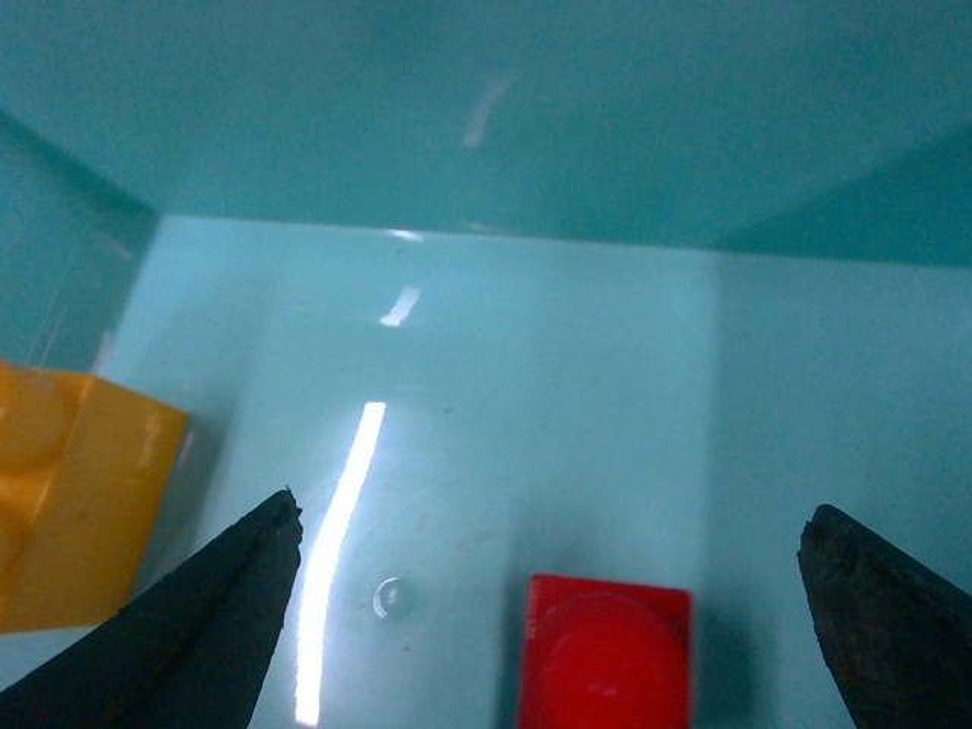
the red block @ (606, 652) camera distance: 9.4 cm.
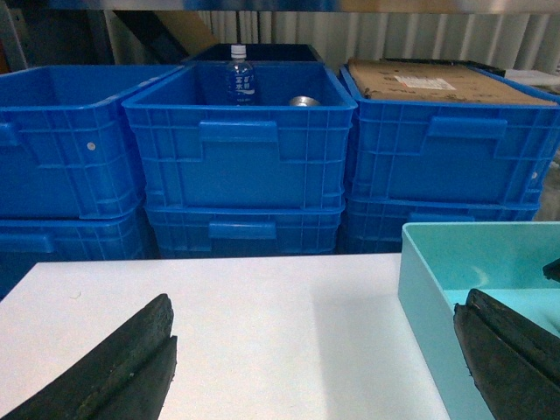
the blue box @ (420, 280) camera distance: 36.1 cm.
